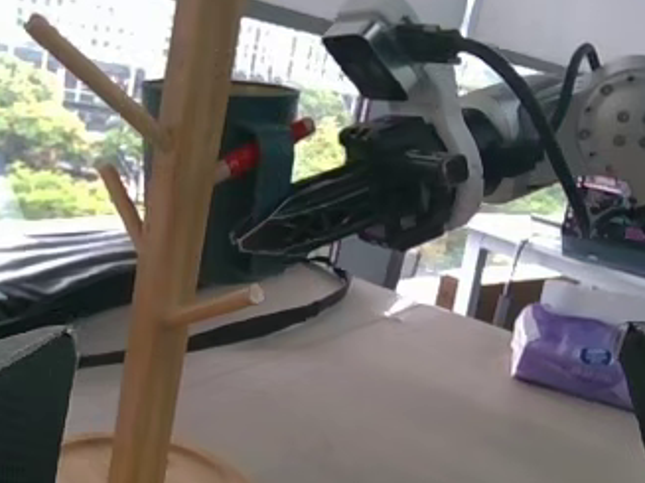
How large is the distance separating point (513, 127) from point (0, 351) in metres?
0.356

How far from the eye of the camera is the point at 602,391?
643 mm

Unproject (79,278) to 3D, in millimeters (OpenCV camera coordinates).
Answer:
(-177, 27, 564)

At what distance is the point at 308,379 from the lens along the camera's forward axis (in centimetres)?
57.1

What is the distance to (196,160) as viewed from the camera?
1.025 feet

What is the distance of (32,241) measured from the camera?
64.9cm

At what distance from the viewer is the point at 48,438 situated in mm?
87

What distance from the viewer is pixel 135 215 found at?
0.326 m

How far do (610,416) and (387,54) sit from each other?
396mm

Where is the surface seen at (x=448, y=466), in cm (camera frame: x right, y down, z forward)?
(7.8, 13.9, 47.9)

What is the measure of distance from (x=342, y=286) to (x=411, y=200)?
0.417 meters

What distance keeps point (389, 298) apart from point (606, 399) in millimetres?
248

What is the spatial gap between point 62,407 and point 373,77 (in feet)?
1.008

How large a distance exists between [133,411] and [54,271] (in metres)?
0.261

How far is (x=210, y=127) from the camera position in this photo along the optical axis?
311mm

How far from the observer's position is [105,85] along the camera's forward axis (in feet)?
0.929

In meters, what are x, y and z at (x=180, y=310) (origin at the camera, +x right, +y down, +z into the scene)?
(-0.060, 0.029, 0.329)

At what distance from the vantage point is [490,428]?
0.552 metres
